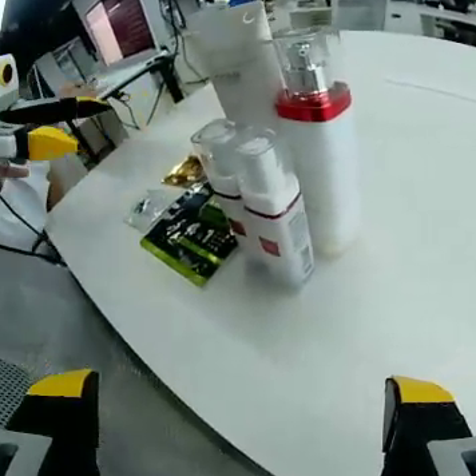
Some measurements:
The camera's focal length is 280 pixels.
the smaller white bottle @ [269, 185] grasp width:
3.3 cm
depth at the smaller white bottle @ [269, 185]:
14.2 cm
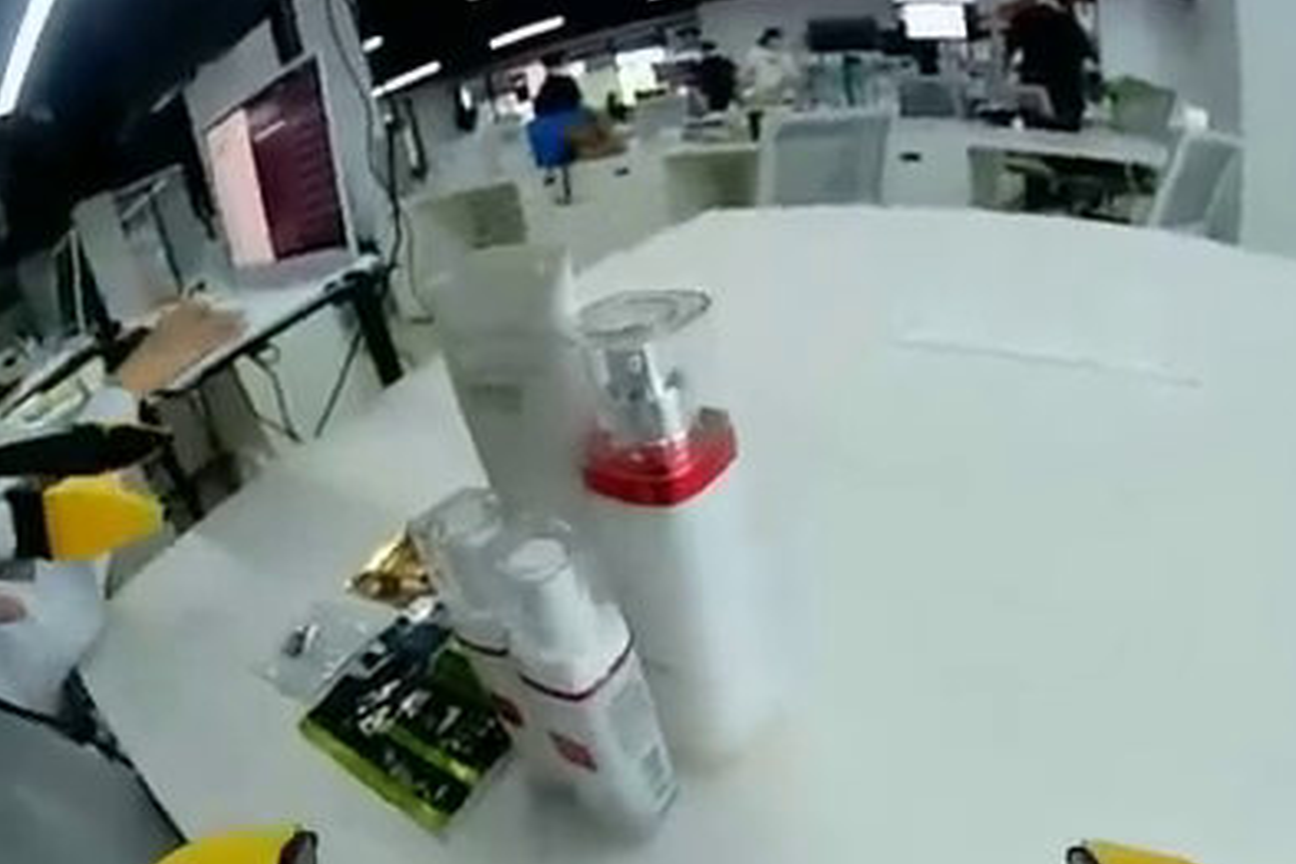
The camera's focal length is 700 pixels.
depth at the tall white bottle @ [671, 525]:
18.7 cm
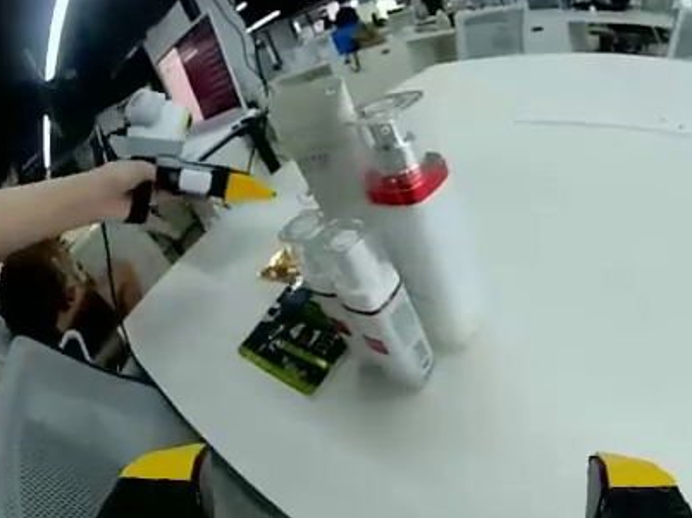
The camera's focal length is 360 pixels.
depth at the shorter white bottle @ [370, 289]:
17.7 cm
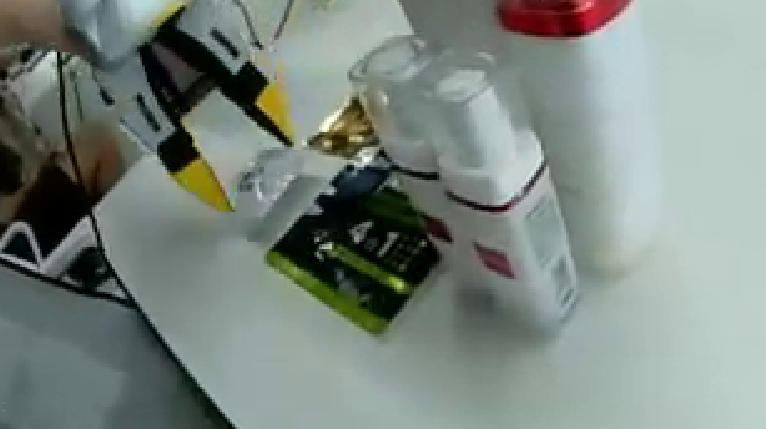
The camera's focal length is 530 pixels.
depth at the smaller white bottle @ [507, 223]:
16.5 cm
